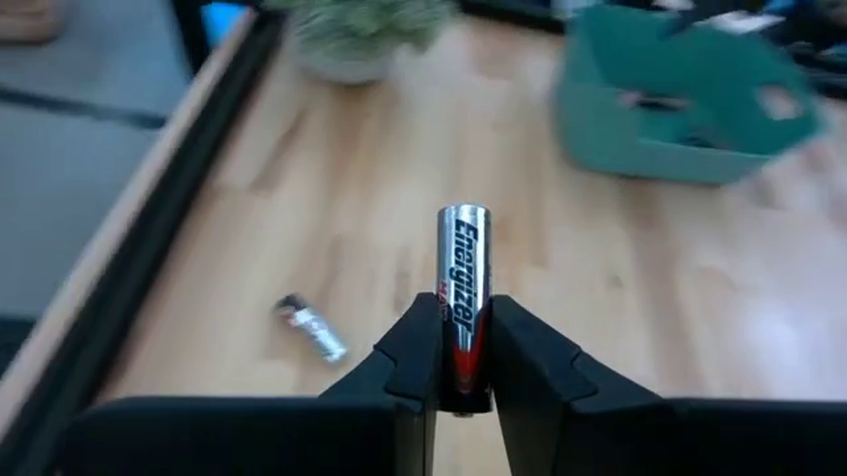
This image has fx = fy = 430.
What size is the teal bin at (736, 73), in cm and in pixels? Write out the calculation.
Real size ~ 21.3 cm
Edges: (559, 81), (819, 120)
Apparent size = sqrt((819 - 559)**2 + (120 - 81)**2) = 263 px
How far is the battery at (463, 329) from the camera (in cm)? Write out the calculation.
Real size ~ 4.8 cm
Edges: (463, 204), (463, 415)
Apparent size = 415 - 204 = 211 px
Depth = focal length * real size / apparent size = 430 * 4.8 / 211 = 9.8 cm
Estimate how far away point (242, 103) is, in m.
0.341
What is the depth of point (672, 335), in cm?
30.0
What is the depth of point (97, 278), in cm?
23.0
